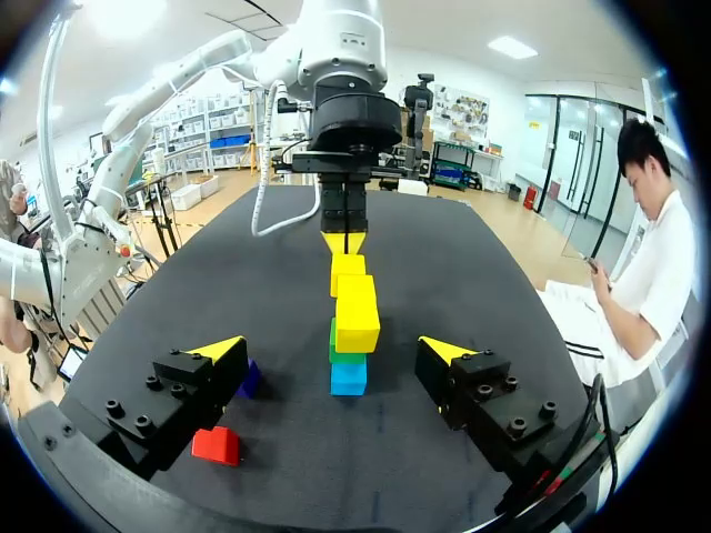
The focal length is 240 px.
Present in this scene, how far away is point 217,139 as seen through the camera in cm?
384.9

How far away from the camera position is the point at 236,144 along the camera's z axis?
3.850 m

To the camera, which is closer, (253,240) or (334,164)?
(334,164)

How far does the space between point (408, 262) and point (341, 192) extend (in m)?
0.195

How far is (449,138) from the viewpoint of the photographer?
3662 mm

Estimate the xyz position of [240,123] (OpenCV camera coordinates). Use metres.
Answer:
(-1.905, -2.569, 3.655)

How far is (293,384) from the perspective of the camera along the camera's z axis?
199 mm

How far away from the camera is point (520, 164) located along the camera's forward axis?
3.519 meters

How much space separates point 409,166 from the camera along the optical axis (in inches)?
94.13

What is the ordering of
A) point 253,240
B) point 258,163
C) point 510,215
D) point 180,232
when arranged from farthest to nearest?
point 258,163, point 510,215, point 180,232, point 253,240

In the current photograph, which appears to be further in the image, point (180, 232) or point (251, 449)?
point (180, 232)

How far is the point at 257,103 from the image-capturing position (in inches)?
136.26

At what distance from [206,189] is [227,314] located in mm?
3265

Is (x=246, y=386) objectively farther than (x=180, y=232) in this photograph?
No

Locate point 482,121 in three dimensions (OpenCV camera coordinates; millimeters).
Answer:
(2717, -2622, 3320)

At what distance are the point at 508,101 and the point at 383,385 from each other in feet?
17.357

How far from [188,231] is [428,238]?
2.383 meters

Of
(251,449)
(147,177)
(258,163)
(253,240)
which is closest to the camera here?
(251,449)

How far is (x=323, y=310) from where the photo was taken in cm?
28.4

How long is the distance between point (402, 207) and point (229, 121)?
4600 millimetres

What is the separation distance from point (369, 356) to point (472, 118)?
4841 mm

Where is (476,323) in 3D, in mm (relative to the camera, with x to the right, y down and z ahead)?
(177, 86, 263)

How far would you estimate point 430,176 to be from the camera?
3648 millimetres
